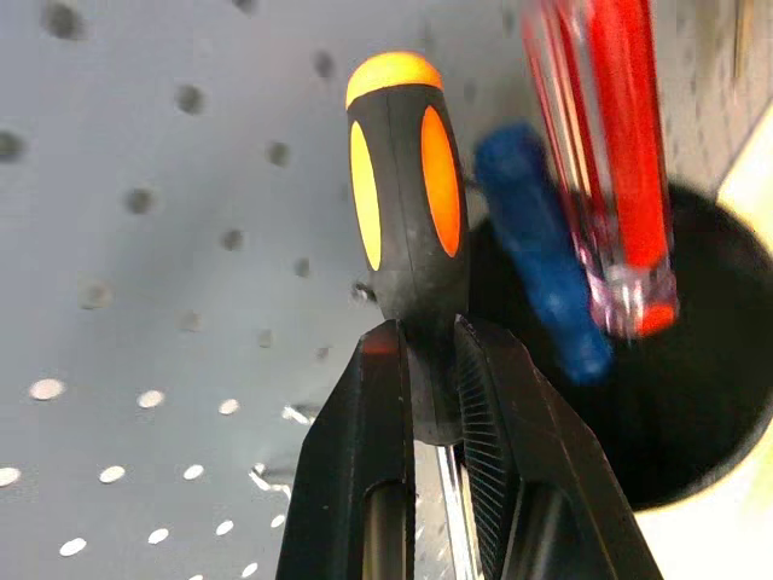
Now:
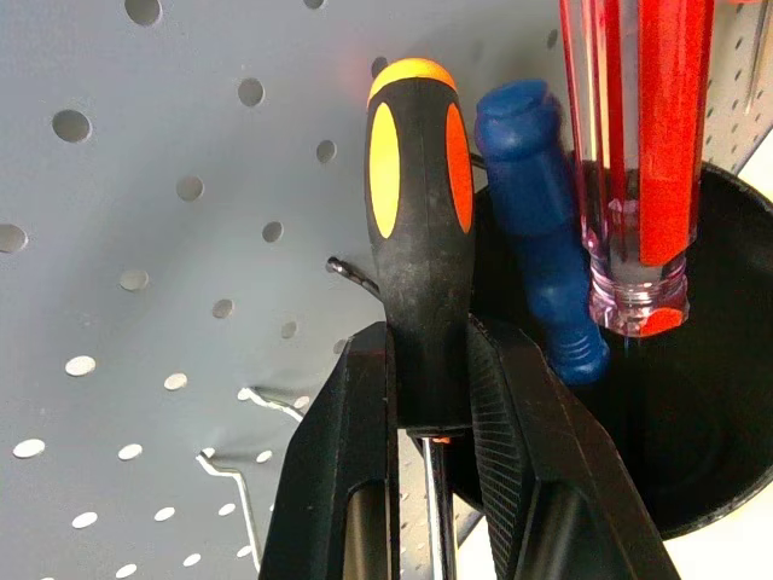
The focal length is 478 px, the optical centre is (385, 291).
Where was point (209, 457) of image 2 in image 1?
[260, 473]
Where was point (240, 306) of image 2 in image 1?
[278, 335]
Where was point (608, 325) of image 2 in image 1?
[609, 327]
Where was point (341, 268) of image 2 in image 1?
[364, 293]
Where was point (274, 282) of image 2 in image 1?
[306, 310]
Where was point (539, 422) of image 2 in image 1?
on the gripper
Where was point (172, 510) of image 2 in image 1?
[230, 523]
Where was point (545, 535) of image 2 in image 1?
on the gripper
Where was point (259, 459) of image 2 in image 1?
hidden
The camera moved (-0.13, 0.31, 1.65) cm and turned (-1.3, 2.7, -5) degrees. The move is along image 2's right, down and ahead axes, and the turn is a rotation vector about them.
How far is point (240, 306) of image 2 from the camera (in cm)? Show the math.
In image 1: (278, 335)
Lens distortion: small
Without the rotation = (278, 335) rotated by (1.3, -2.7, 5) degrees = (251, 314)
Disparity in x = 251 − 240 = 11 px
Pixels from centre = 251 − 385 = -134 px
Depth = (focal length × move right − pixels from centre × move ahead) / disparity = (478 × (-0.13) − (-134) × 1.65) / 11 = (-62.14 − (-221.1)) / 11 = 158.96 / 11 = 14.5 cm
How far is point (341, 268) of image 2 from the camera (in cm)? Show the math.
In image 1: (364, 293)
Lens distortion: small
Without the rotation = (364, 293) rotated by (1.3, -2.7, 5) degrees = (342, 279)
Disparity in y = 279 − 268 = 11 px
Pixels from centre = 279 − 291 = -12 px
Depth = (focal length × move down − pixels from centre × move ahead) / disparity = (478 × 0.31 − (-12) × 1.65) / 11 = (148.18 − (-19.8)) / 11 = 167.98 / 11 = 15.3 cm
